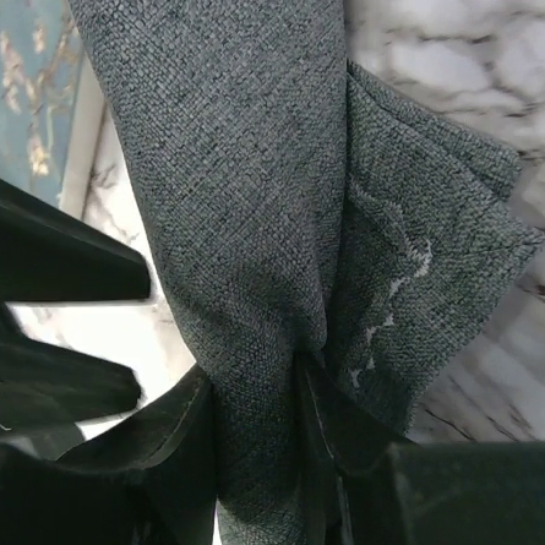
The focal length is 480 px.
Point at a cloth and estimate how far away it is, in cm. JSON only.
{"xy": [322, 217], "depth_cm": 11.7}
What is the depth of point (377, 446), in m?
0.075
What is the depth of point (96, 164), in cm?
22.3
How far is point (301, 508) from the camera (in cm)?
13.2
